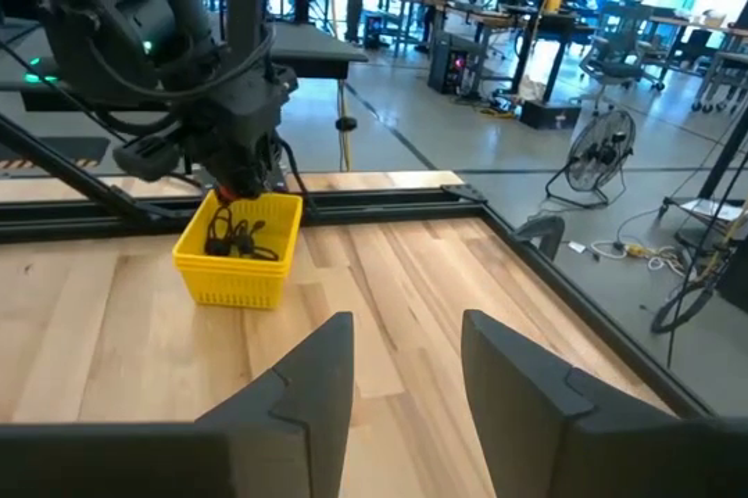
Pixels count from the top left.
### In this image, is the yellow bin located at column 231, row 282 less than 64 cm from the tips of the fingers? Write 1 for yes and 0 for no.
1

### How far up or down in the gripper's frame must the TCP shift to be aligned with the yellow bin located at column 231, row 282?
down: 13.5 cm

